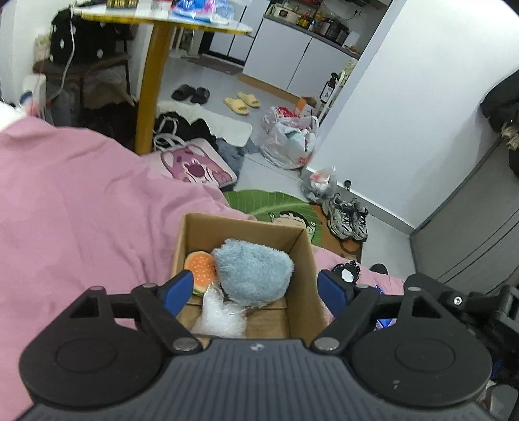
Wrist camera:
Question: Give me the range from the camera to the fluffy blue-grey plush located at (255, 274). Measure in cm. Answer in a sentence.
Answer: The distance between the lens and the fluffy blue-grey plush located at (255, 274) is 26 centimetres.

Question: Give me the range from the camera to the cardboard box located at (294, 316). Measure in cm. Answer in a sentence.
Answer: The distance between the lens and the cardboard box located at (294, 316) is 29 centimetres.

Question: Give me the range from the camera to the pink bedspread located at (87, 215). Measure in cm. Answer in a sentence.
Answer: The distance between the lens and the pink bedspread located at (87, 215) is 30 centimetres.

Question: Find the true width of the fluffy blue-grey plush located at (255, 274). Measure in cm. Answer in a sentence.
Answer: The width of the fluffy blue-grey plush located at (255, 274) is 9 centimetres.

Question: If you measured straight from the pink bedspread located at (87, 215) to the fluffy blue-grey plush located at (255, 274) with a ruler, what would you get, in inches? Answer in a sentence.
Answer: The estimated distance from the fluffy blue-grey plush located at (255, 274) to the pink bedspread located at (87, 215) is 11 inches.

